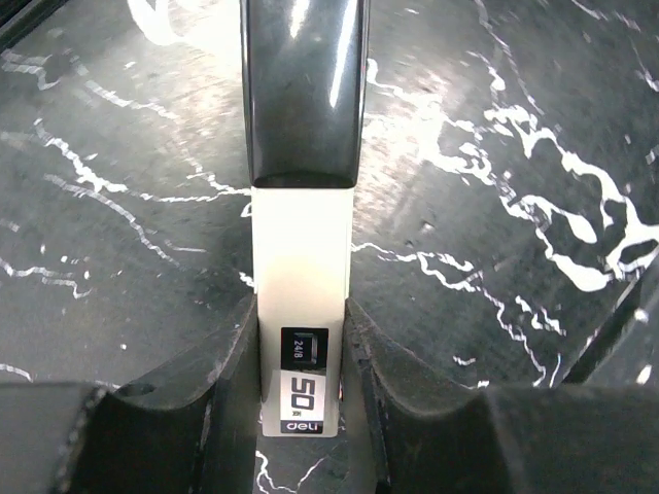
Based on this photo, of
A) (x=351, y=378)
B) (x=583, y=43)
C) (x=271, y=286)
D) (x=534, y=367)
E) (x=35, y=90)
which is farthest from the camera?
(x=534, y=367)

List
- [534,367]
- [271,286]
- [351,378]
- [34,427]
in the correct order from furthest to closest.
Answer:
[534,367]
[271,286]
[351,378]
[34,427]

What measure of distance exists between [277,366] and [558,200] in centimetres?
12.5

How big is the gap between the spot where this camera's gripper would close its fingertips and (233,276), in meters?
0.03

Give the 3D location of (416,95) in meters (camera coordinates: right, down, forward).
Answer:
(0.030, -0.053, 0.157)

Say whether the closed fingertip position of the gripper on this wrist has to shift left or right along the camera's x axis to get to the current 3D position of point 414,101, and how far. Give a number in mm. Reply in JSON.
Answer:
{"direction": "right", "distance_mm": 39}

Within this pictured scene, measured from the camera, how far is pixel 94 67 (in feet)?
0.46

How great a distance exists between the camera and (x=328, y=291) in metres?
0.12

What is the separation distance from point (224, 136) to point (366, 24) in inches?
2.74

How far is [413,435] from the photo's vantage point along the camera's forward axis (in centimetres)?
4.8

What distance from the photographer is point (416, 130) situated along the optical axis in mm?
160

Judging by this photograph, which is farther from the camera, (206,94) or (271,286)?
(206,94)

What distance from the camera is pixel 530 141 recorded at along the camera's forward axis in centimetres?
16.7

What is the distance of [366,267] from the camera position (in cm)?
16.8

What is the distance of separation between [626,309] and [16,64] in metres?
0.24

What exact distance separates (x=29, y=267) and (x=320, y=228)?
110 millimetres

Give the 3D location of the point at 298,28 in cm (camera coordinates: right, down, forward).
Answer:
(-0.7, -4.6, 9.3)

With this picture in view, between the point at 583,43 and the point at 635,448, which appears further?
the point at 583,43

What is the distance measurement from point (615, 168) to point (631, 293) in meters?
0.05

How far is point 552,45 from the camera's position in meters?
0.16

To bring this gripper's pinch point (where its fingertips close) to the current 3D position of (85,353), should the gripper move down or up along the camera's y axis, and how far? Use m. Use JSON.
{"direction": "down", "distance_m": 0.020}

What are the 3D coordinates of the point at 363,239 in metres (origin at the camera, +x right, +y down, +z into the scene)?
(0.013, -0.003, 0.165)

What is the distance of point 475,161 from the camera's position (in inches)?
6.51

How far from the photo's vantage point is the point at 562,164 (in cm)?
17.1

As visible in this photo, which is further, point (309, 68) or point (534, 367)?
point (534, 367)

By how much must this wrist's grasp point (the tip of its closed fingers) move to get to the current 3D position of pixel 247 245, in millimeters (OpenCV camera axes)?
(-20, -20, 10)
